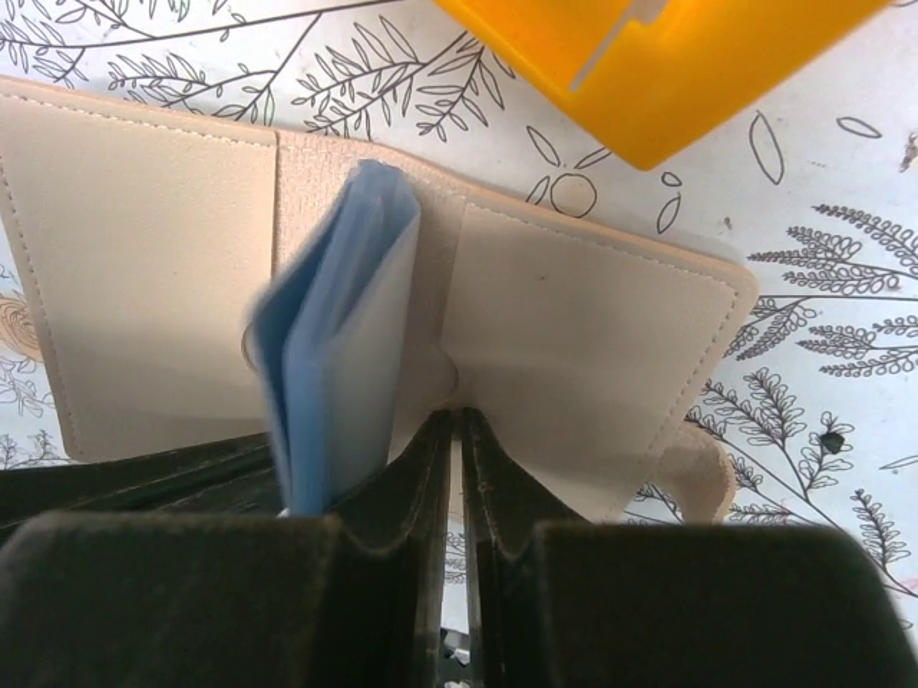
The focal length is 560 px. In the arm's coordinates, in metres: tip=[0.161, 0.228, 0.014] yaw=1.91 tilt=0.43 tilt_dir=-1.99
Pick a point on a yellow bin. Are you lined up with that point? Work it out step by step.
Yellow bin: at (649, 75)
Spot straight below the gripper: (454, 424)
Offset right in the picture ≈ 0.036 m
Offset up in the picture ≈ 0.090 m
Picture right, in the arm's axes = (cos(yaw), sin(yaw)) = (cos(1.91), sin(1.91)) = (-0.333, 0.943)
Picture up, in the arm's axes = (-sin(yaw), cos(yaw)) = (-0.943, -0.333)
Move = offset right × picture right + offset up × picture up = 0.036 × (-0.333, 0.943) + 0.090 × (-0.943, -0.333) = (-0.097, 0.004) m
Goal = tip + move = (0.161, 0.228) + (-0.097, 0.004) = (0.064, 0.232) m
Distance to move = √((-0.097)² + 0.004²) = 0.097 m
Lined up (within 0.02 m)? 0.097 ≥ 0.02, so no
